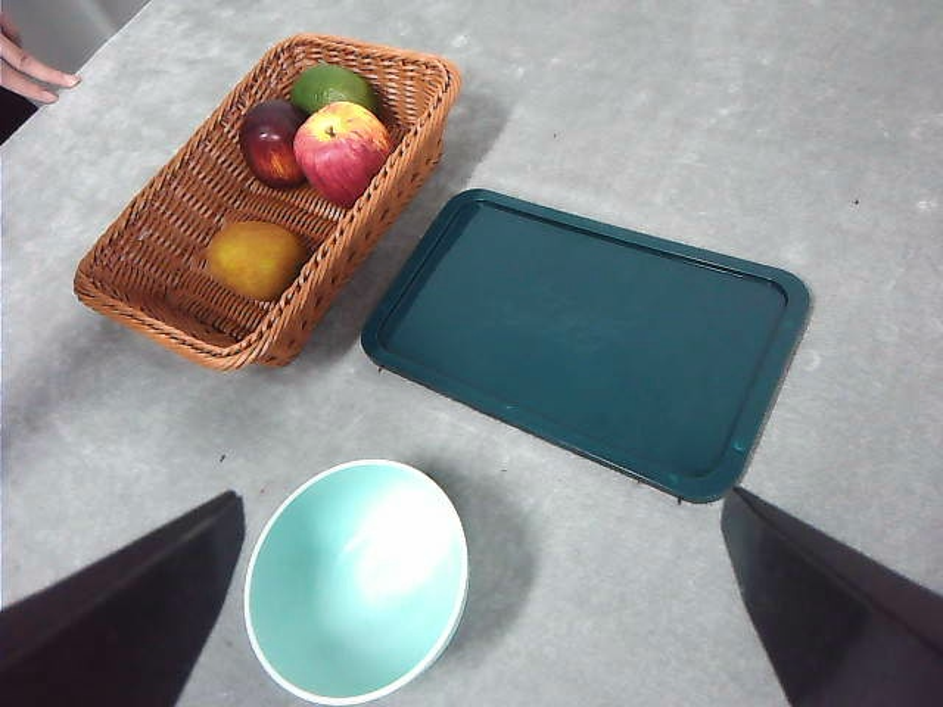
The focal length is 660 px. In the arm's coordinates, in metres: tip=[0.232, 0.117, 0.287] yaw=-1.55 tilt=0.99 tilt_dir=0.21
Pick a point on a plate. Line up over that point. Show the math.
Plate: at (590, 332)
Where the gripper would land: (621, 696)
Error right in the picture ~ 0.004 m
Error up in the picture ~ 0.212 m
Picture right, in the arm's axes = (cos(yaw), sin(yaw)) = (cos(-1.55), sin(-1.55)) = (0.021, -1.000)
Picture up, in the arm's axes = (-sin(yaw), cos(yaw)) = (1.000, 0.021)
Move = error right * picture right + error up * picture up = 0.004 * (0.021, -1.000) + 0.212 * (1.000, 0.021) = (0.212, 0.000) m
Goal = tip + move = (0.232, 0.117) + (0.212, 0.000) = (0.444, 0.117) m
Distance to move = sqrt(0.212**2 + 0.000**2) = 0.212 m
Lined up already (within 0.02 m)? 0.212 >= 0.02, so no
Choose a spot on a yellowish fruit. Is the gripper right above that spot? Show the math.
Yellowish fruit: at (254, 258)
Where the gripper would land: (621, 696)
Error right in the picture ~ -0.226 m
Error up in the picture ~ 0.280 m
Picture right, in the arm's axes = (cos(yaw), sin(yaw)) = (cos(-1.55), sin(-1.55)) = (0.021, -1.000)
Picture up, in the arm's axes = (-sin(yaw), cos(yaw)) = (1.000, 0.021)
Move = error right * picture right + error up * picture up = -0.226 * (0.021, -1.000) + 0.280 * (1.000, 0.021) = (0.275, 0.232) m
Goal = tip + move = (0.232, 0.117) + (0.275, 0.232) = (0.507, 0.349) m
Distance to move = sqrt(0.275**2 + 0.232**2) = 0.360 m
Lined up (within 0.02 m)? 0.360 >= 0.02, so no
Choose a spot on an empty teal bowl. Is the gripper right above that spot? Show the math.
Empty teal bowl: at (357, 582)
Where the gripper would land: (621, 696)
Error right in the picture ~ -0.149 m
Error up in the picture ~ 0.063 m
Picture right, in the arm's axes = (cos(yaw), sin(yaw)) = (cos(-1.55), sin(-1.55)) = (0.021, -1.000)
Picture up, in the arm's axes = (-sin(yaw), cos(yaw)) = (1.000, 0.021)
Move = error right * picture right + error up * picture up = -0.149 * (0.021, -1.000) + 0.063 * (1.000, 0.021) = (0.060, 0.150) m
Goal = tip + move = (0.232, 0.117) + (0.060, 0.150) = (0.292, 0.267) m
Distance to move = sqrt(0.060**2 + 0.150**2) = 0.162 m
Lined up (within 0.02 m)? 0.162 >= 0.02, so no
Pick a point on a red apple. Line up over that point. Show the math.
Red apple: at (342, 148)
Where the gripper would land: (621, 696)
Error right in the picture ~ -0.152 m
Error up in the picture ~ 0.343 m
Picture right, in the arm's axes = (cos(yaw), sin(yaw)) = (cos(-1.55), sin(-1.55)) = (0.021, -1.000)
Picture up, in the arm's axes = (-sin(yaw), cos(yaw)) = (1.000, 0.021)
Move = error right * picture right + error up * picture up = -0.152 * (0.021, -1.000) + 0.343 * (1.000, 0.021) = (0.340, 0.159) m
Goal = tip + move = (0.232, 0.117) + (0.340, 0.159) = (0.572, 0.276) m
Distance to move = sqrt(0.340**2 + 0.159**2) = 0.375 m
Lined up already (within 0.02 m)? 0.375 >= 0.02, so no
